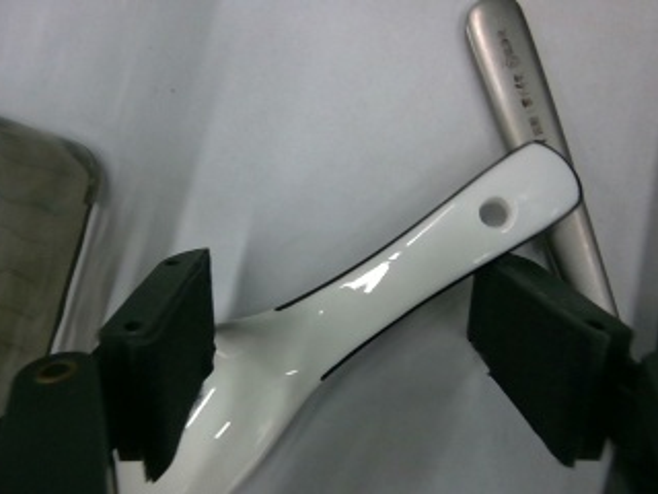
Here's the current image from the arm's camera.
The distance between the lens and the point at [258, 272] is 11.4 cm.
Measured from the camera, the point at [443, 180] is 10.7 cm away.
The z-distance from the camera to the point at [157, 258] is 11.7 cm.
From the lens, the white ceramic spoon at [408, 268] is about 9.4 cm away.
A straight line from the steel handle at [529, 114] to the white ceramic spoon at [408, 268] would be 4.6 cm long.
